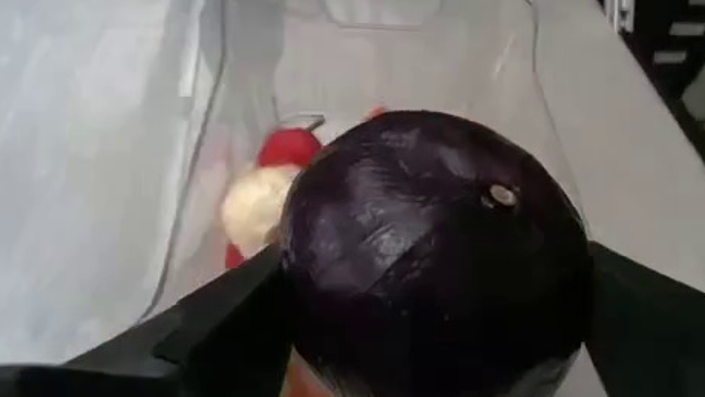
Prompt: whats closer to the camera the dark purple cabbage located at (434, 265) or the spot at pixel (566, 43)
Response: dark purple cabbage located at (434, 265)

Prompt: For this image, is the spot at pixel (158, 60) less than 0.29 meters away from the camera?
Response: no

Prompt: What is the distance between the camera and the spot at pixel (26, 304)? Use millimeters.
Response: 263

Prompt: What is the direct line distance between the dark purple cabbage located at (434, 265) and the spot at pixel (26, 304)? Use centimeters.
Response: 25.9

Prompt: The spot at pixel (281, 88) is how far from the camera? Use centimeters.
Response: 36.4

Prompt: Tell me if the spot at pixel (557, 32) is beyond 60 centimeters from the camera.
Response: no

